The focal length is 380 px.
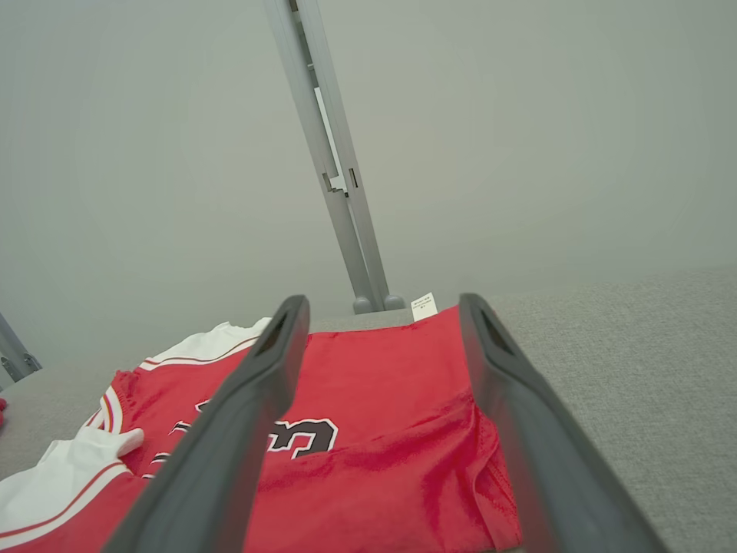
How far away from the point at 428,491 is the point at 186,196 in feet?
2.458

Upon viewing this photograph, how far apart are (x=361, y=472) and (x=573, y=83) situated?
62.7cm

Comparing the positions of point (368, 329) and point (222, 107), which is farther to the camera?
point (222, 107)

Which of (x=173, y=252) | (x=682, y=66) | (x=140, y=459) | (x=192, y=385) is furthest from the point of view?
(x=173, y=252)

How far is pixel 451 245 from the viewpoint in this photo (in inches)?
28.50

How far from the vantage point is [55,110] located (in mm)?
737

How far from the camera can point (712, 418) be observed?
9.24 inches

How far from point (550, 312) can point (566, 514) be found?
1.194 ft

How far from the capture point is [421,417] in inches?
10.16

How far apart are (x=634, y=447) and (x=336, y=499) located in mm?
186

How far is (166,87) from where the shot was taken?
688 millimetres

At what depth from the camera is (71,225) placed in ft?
2.792

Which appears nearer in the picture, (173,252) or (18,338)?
(173,252)

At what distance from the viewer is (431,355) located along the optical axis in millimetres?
346

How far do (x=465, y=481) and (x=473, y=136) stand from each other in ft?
1.829

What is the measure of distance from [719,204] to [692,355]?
0.504 metres

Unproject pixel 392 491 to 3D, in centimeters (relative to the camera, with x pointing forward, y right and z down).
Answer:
(22.1, 1.4, 12.5)

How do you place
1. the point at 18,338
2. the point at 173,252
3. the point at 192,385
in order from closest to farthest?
the point at 192,385 < the point at 173,252 < the point at 18,338

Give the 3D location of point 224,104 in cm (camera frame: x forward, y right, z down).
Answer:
(68.5, -26.2, -31.4)

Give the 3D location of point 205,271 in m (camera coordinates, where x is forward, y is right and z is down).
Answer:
(0.850, -0.365, -0.011)

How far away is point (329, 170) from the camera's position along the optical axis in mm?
708

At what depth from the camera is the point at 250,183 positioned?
743 mm

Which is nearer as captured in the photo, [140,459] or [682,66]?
[140,459]
